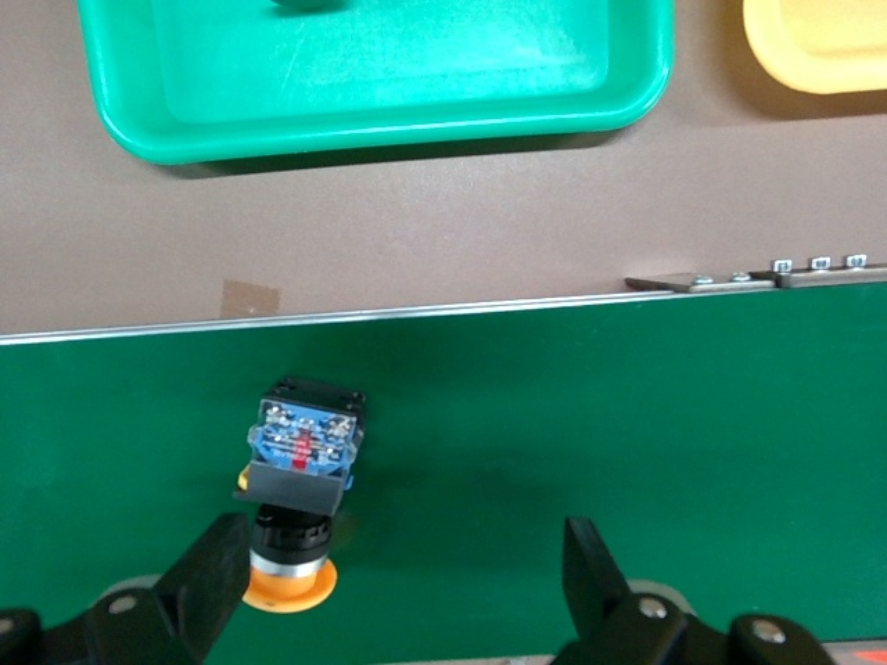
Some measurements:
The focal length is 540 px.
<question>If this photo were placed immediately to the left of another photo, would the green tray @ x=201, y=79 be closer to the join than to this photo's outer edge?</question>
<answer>No</answer>
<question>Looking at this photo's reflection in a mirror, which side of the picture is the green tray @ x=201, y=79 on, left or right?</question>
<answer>Right</answer>
